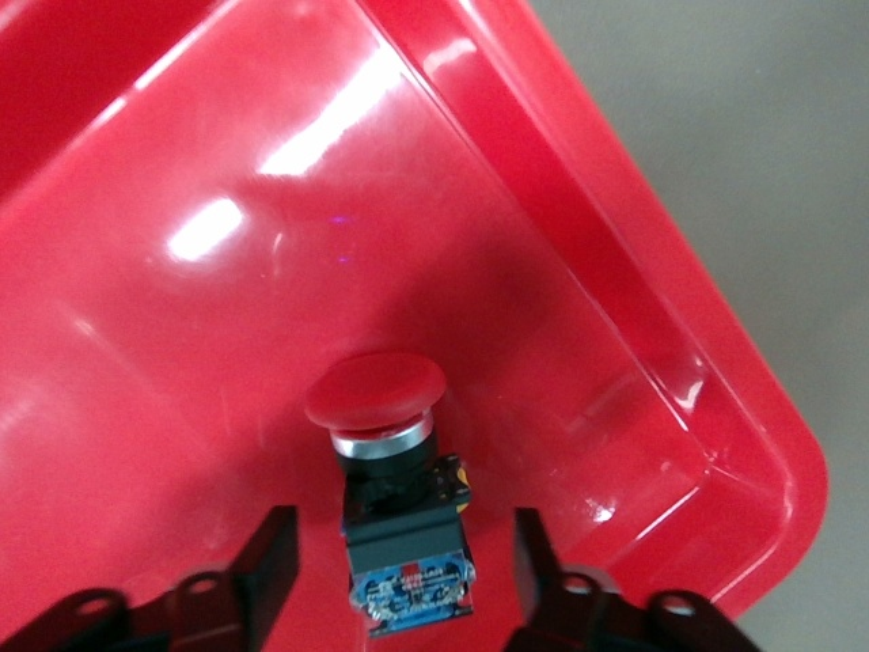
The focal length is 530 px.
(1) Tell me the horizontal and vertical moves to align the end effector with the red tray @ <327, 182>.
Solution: 2.1 cm to the left, then 10.5 cm up
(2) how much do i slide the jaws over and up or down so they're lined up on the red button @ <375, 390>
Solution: 0.7 cm to the left, then 4.8 cm up
